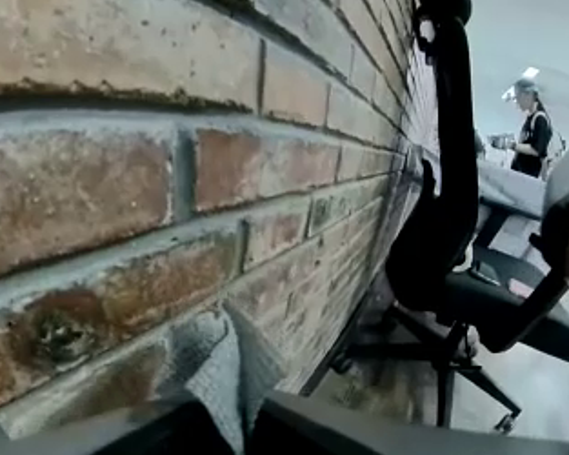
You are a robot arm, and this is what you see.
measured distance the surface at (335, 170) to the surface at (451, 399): 758 mm
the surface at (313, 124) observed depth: 252 mm
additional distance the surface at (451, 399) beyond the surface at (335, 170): 323 mm
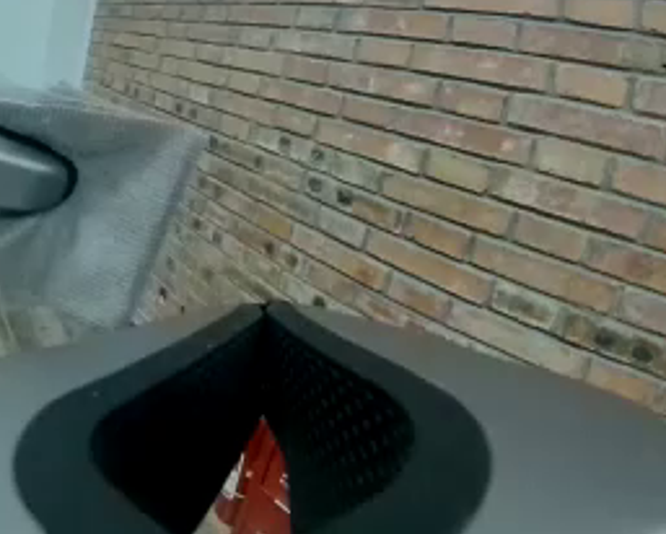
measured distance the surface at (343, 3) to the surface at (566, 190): 554 mm
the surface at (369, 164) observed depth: 745 mm
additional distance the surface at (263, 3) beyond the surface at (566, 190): 226 mm
